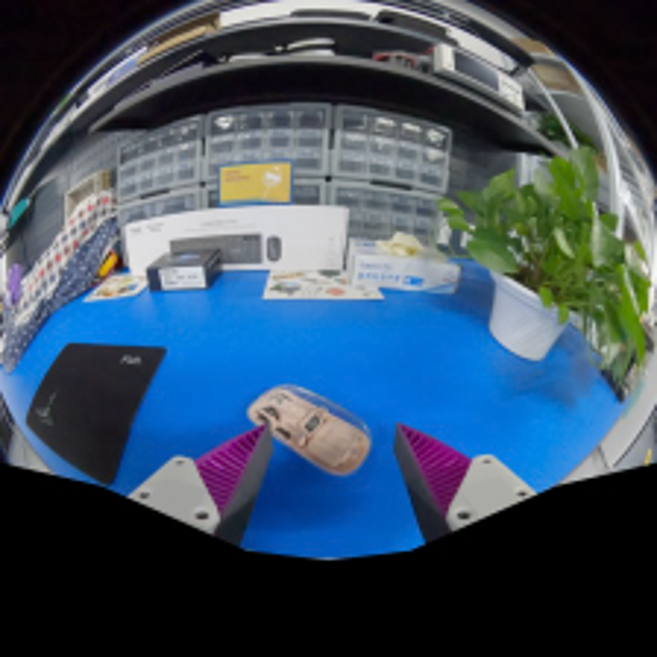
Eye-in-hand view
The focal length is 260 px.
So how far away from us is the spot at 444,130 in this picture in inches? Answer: About 16.6 inches
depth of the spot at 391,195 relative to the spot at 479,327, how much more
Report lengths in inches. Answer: About 5.2 inches
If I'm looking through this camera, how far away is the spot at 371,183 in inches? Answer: About 19.9 inches
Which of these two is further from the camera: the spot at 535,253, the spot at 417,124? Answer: The spot at 417,124
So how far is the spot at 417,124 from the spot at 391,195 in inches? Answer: About 7.9 inches
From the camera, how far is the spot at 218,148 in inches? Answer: About 16.8 inches
